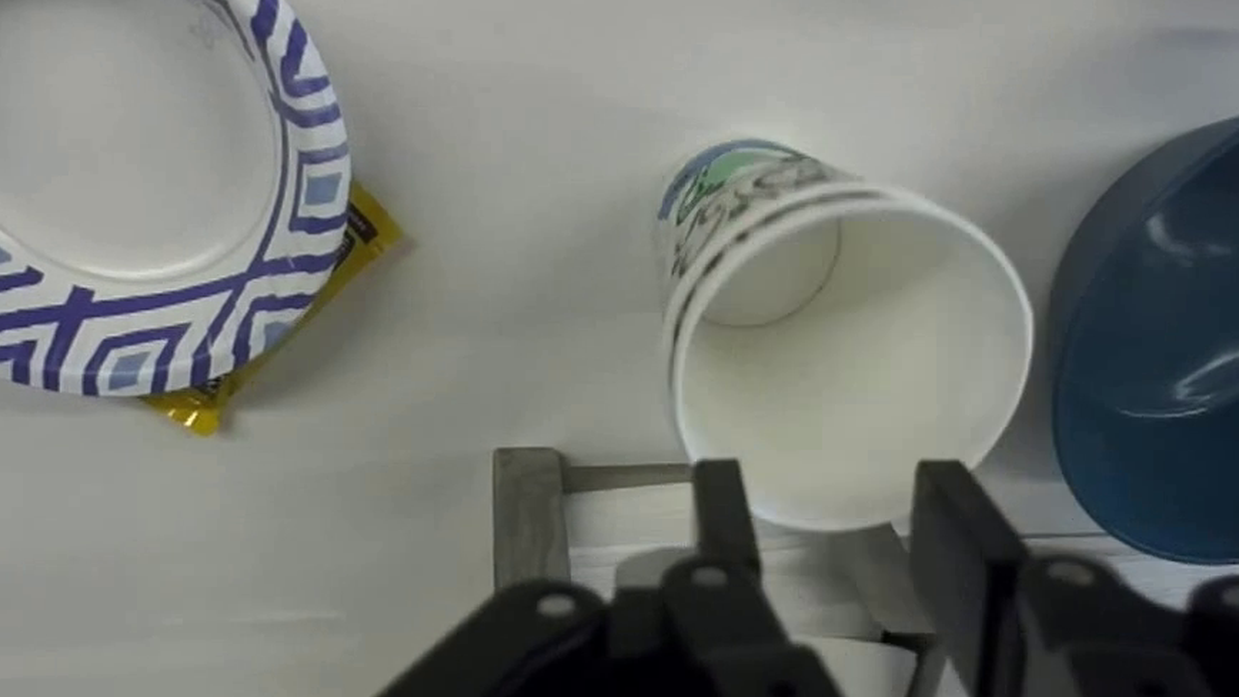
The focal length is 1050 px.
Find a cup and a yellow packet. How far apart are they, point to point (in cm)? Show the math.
Cup: at (845, 297), depth ≈ 33.7 cm
Yellow packet: at (191, 404), depth ≈ 36.2 cm
Gap in the image plane ≈ 22.4 cm
Depth gap = 36.2 - 33.7 = 2.5 cm
Straight-line distance = √(gap in the image plane² + depth gap²) = √(22.4² + 2.5²) = 22.5 cm
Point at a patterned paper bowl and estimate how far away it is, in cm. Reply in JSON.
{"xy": [52, 94], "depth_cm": 31.3}
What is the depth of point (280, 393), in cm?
37.4
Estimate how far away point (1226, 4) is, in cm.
34.6
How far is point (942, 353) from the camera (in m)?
0.28
